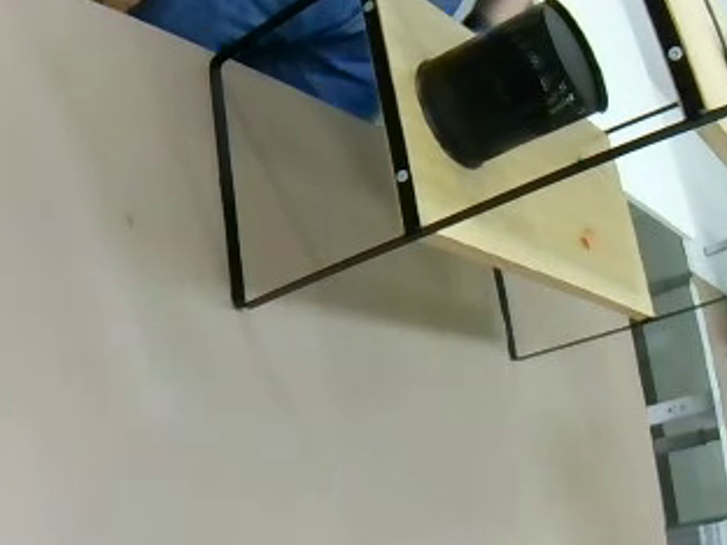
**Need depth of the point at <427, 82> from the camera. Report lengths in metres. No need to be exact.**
0.55 metres

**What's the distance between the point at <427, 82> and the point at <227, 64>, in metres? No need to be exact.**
0.20 metres

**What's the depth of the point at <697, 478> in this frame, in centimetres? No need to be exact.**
306 centimetres

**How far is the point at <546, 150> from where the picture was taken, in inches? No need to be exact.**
27 inches

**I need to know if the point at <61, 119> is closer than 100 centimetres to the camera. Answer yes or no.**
yes

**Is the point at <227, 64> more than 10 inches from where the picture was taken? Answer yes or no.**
yes

